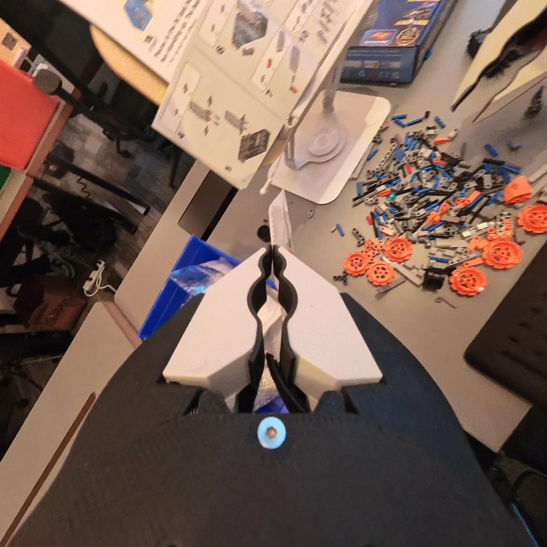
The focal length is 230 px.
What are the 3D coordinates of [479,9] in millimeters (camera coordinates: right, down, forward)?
(351, -450, 392)

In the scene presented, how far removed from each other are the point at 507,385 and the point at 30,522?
0.417m

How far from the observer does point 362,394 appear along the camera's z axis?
60 millimetres

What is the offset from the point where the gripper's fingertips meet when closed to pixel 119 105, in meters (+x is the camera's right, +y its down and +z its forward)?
(-0.704, -0.753, 0.900)

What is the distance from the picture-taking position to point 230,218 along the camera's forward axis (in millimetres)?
518

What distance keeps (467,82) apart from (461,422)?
416 mm

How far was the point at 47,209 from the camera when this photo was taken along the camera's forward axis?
173.3 centimetres

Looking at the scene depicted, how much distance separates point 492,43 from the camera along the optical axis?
0.241m

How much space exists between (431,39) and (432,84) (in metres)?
0.068

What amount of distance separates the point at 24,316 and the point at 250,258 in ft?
8.051

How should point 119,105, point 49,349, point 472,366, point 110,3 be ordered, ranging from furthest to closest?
point 49,349
point 119,105
point 472,366
point 110,3

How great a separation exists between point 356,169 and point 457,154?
14.9 cm

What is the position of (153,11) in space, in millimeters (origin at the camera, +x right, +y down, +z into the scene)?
(-125, -273, 238)

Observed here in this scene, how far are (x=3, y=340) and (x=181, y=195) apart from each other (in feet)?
7.350

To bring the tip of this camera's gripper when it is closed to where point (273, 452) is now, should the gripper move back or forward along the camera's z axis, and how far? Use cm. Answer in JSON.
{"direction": "back", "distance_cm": 10.5}

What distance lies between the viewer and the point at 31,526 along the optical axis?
41 mm

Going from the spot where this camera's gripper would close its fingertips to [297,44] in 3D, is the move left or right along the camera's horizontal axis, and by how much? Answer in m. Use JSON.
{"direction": "right", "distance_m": 0.027}

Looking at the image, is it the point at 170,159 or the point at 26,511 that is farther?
the point at 170,159

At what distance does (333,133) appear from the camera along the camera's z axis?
44.6cm

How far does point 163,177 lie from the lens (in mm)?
1788

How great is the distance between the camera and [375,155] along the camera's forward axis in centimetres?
41.5

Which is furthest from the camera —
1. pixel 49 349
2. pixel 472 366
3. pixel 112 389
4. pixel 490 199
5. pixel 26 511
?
pixel 49 349

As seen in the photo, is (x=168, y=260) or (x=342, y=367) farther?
(x=168, y=260)

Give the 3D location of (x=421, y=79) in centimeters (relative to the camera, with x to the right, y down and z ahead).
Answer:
(26.3, -34.5, 40.9)

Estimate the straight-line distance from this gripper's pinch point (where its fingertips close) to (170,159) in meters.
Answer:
2.028

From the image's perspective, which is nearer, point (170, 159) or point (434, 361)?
point (434, 361)

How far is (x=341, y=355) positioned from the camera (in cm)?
7.0
